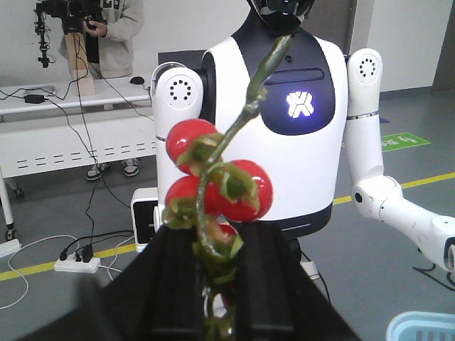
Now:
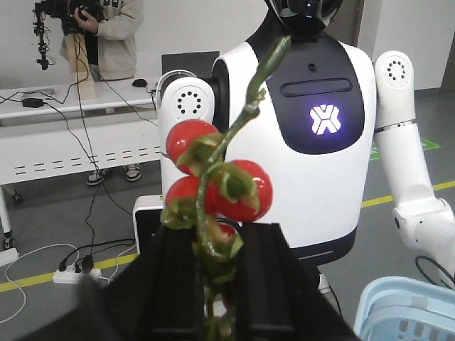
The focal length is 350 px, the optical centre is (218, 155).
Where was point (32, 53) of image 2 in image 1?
[33, 52]
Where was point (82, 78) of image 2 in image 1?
[82, 75]
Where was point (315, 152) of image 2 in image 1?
[291, 133]
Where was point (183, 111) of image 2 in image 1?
[175, 98]
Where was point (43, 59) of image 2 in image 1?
[43, 57]
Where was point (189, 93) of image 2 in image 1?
[180, 81]
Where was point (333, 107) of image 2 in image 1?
[307, 94]
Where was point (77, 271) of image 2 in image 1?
[77, 259]
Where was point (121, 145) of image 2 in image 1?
[119, 140]
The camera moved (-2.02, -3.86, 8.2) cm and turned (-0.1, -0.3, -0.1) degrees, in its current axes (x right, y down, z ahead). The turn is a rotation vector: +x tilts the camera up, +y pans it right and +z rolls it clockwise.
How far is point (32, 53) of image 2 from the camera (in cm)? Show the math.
In image 1: (33, 52)
Lens distortion: small
Corrected for the turn = (33, 52) rotated by (0.1, 0.3, 0.1) degrees = (35, 51)
Parallax in x = 35 - 32 = 3 px, too small to triangulate
Estimated depth: about 296.3 cm
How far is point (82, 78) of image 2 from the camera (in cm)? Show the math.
In image 1: (82, 75)
Lens distortion: small
Corrected for the turn = (82, 75) rotated by (0.1, 0.3, 0.1) degrees = (84, 74)
Parallax in y = 74 - 78 = -4 px, too small to triangulate
Estimated depth: about 193.0 cm
